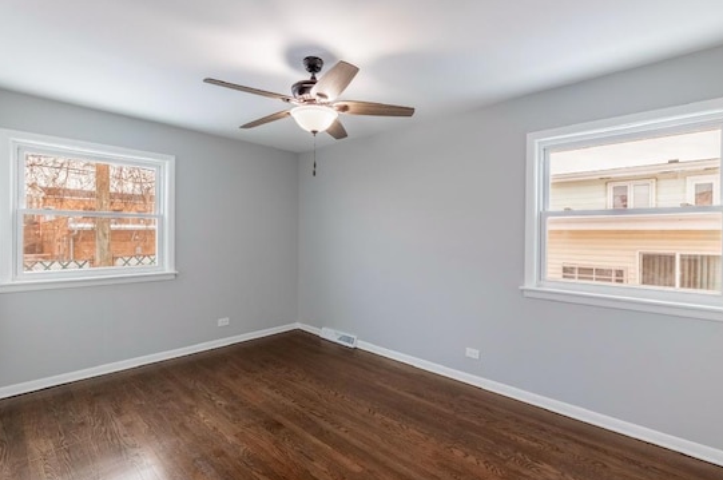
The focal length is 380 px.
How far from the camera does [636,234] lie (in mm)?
2629

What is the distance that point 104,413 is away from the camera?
2974 millimetres

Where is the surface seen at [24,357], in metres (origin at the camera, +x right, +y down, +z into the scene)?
(-2.86, 1.00, 3.36)

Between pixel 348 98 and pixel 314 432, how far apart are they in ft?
8.71

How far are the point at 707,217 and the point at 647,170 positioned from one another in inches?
18.7

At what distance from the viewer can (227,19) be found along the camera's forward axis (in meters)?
2.07

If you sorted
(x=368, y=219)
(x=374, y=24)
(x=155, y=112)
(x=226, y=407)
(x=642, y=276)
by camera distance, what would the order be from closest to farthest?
1. (x=374, y=24)
2. (x=642, y=276)
3. (x=226, y=407)
4. (x=155, y=112)
5. (x=368, y=219)

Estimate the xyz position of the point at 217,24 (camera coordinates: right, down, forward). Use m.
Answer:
(-0.80, -1.21, 2.13)

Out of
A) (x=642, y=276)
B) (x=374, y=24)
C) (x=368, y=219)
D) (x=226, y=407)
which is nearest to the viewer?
(x=374, y=24)

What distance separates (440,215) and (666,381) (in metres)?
2.16

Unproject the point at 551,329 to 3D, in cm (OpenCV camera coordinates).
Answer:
(153, 72, 296)

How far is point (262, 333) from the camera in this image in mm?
5029

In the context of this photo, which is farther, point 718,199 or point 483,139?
point 483,139

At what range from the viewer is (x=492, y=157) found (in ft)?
10.9

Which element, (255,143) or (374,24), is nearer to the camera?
(374,24)

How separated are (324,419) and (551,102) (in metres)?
3.05

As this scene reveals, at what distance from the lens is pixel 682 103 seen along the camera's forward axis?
2.33m

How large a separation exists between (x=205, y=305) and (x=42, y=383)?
151 centimetres

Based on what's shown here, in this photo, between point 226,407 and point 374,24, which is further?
point 226,407

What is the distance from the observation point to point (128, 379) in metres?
3.65

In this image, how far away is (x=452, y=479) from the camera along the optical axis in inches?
84.7

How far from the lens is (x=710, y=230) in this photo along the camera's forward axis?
233 cm

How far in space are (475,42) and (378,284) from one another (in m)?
2.79
